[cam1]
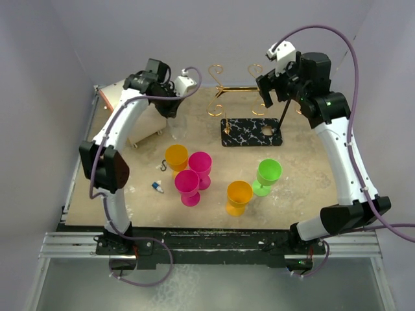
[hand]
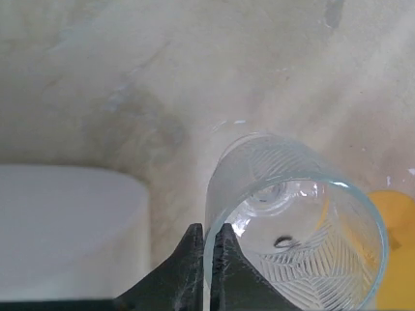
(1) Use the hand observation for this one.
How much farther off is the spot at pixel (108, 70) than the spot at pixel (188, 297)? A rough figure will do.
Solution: 25 cm.
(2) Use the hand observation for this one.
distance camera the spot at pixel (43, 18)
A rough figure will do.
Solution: 33 cm.
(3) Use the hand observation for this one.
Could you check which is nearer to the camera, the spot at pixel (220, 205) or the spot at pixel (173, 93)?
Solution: The spot at pixel (220, 205).
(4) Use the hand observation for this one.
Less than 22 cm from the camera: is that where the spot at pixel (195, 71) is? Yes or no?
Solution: No.
